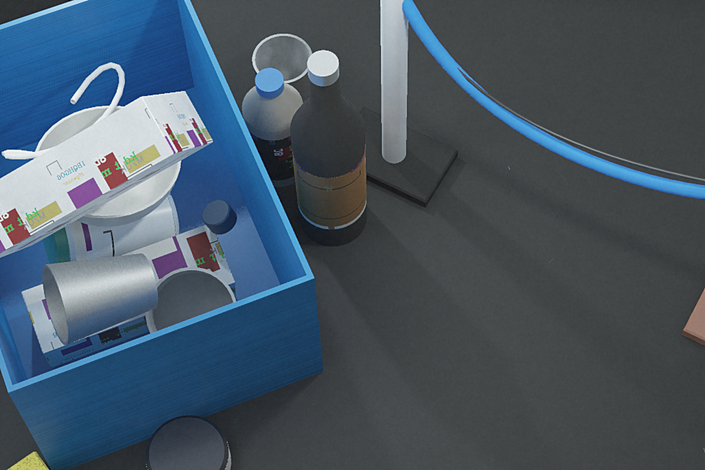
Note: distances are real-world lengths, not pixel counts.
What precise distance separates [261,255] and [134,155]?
1.217ft

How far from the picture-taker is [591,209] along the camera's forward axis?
68.88 inches

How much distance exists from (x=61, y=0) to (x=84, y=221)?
74.8cm

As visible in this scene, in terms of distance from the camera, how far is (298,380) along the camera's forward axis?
165.8cm

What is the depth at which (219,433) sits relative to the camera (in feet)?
5.23

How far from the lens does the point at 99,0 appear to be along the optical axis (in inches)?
64.47

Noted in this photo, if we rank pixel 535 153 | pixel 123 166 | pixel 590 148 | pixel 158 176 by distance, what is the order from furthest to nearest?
pixel 535 153 > pixel 158 176 > pixel 590 148 > pixel 123 166

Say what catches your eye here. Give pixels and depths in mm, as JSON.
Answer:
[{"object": "box", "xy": [97, 167], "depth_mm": 1386}, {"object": "cylinder", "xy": [219, 217], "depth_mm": 1634}]

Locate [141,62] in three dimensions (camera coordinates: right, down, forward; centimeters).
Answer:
(-23.8, -19.4, 175.6)

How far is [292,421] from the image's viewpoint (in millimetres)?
1637

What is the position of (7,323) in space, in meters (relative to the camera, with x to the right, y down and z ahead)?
(-0.370, 0.095, 1.676)

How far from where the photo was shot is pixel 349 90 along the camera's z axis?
1832mm

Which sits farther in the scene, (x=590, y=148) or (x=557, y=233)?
(x=557, y=233)

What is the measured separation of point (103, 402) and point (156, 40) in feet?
1.43

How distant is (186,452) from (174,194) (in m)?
0.32

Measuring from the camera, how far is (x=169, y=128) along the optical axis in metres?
1.41

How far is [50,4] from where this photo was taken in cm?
223.3

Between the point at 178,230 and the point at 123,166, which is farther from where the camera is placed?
the point at 178,230
